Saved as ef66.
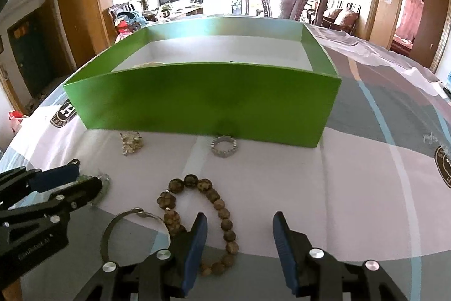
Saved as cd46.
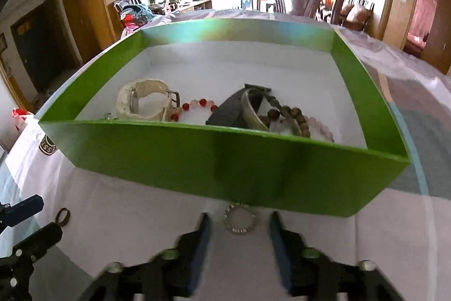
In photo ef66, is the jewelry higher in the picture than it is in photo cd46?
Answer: yes
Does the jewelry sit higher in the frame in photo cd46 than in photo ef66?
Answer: no
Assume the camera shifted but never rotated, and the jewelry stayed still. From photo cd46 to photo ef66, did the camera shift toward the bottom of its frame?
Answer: yes
